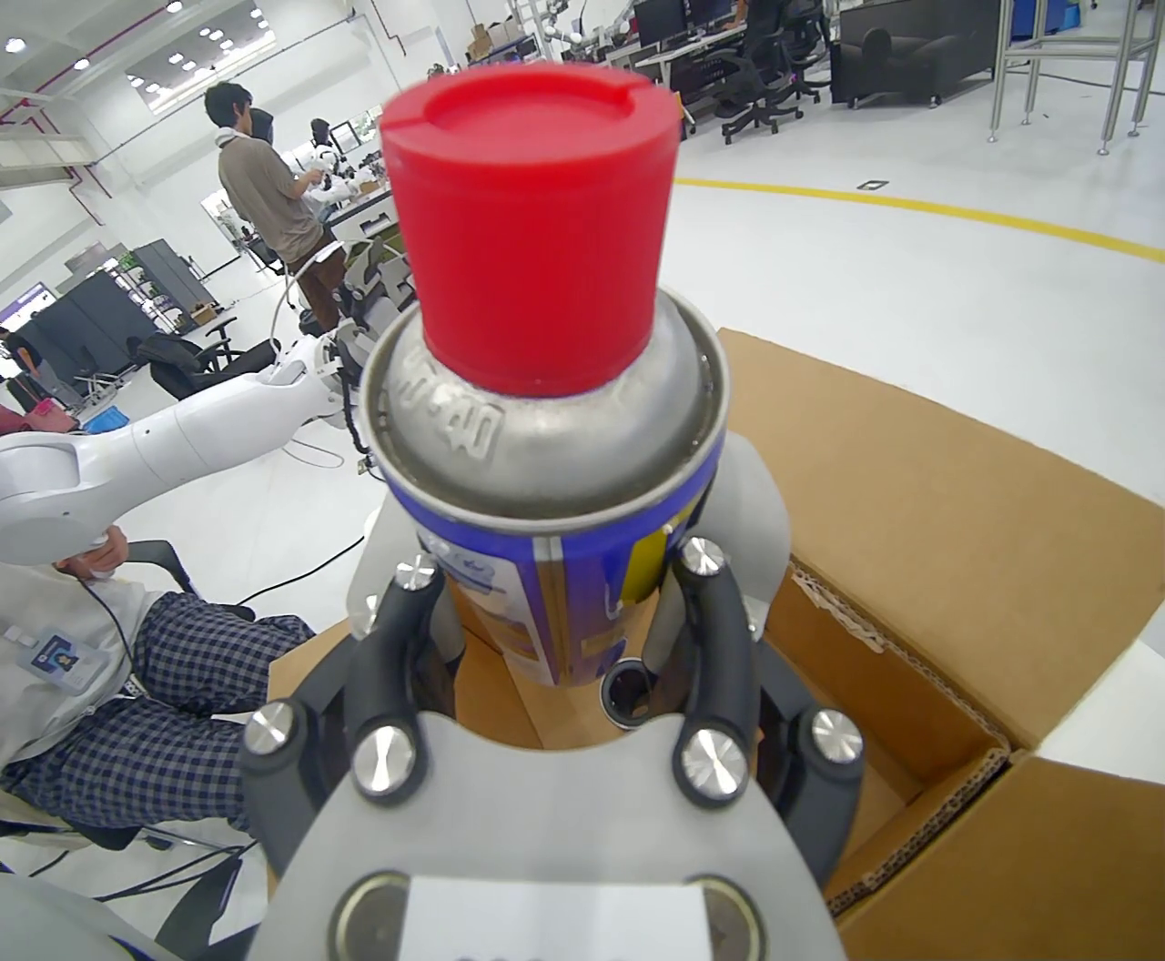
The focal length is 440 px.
[request] gripper aperture needed for the red cap? Answer in a sentence.
[reply] That'd be about 3.1 cm.
[request] Does the red cap or the box at (968, 579) sit farther from the camera? Tell me briefly.
[reply] Probably the box.
